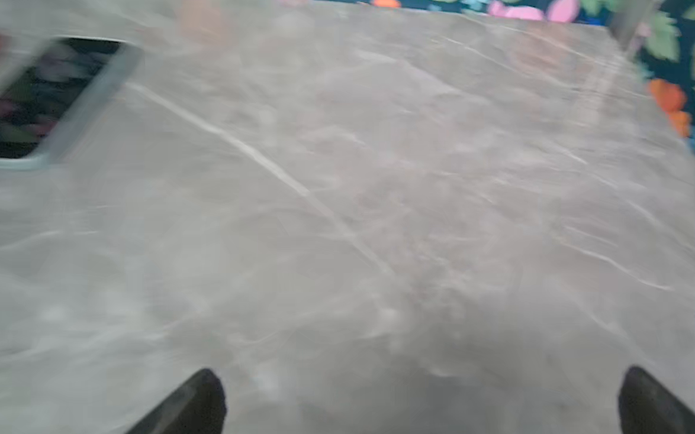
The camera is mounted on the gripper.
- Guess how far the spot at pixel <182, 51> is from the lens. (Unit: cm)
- 40.0 centimetres
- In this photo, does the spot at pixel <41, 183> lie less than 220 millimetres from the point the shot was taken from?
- no
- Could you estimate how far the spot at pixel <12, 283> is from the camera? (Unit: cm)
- 26.8 centimetres
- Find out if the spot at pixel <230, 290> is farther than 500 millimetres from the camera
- no
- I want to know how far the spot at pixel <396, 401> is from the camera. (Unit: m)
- 0.220 metres
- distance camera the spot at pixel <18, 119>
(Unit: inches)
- 13.5 inches
